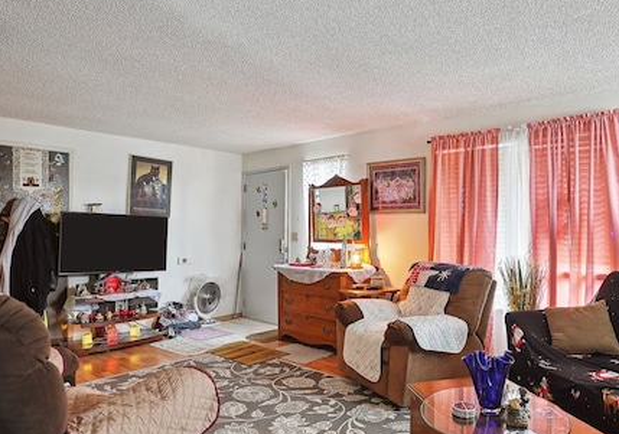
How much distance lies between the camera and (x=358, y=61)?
284cm

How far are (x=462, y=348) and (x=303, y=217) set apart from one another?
2.95 m

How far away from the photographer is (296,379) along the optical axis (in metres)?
3.70

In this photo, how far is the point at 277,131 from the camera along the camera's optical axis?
5064 mm

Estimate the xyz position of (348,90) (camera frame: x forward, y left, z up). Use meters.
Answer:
(3.44, -0.32, 1.00)

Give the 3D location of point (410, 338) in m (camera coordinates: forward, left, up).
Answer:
(2.97, -0.71, -0.83)

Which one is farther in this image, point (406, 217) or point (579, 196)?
point (406, 217)

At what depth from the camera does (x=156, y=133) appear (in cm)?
533

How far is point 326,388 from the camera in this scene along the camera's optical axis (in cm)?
346

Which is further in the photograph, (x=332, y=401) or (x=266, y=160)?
(x=266, y=160)

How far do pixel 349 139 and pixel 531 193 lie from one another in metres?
2.25

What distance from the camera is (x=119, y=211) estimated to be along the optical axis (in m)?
5.54

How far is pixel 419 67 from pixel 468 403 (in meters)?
2.12

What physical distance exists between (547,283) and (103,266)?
4.50 m

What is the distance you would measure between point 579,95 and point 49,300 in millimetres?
5529

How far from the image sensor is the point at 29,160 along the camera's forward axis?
496 centimetres

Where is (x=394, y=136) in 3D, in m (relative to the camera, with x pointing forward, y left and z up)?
(4.68, -0.94, 0.88)

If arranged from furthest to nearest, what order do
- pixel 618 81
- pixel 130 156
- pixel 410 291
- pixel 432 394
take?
1. pixel 130 156
2. pixel 410 291
3. pixel 618 81
4. pixel 432 394

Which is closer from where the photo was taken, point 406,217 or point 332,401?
point 332,401

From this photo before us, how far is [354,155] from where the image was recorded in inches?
201

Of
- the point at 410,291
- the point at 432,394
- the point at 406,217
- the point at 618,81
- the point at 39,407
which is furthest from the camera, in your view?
the point at 406,217

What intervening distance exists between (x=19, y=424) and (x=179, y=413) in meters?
0.54

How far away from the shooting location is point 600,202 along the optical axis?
3.14 metres
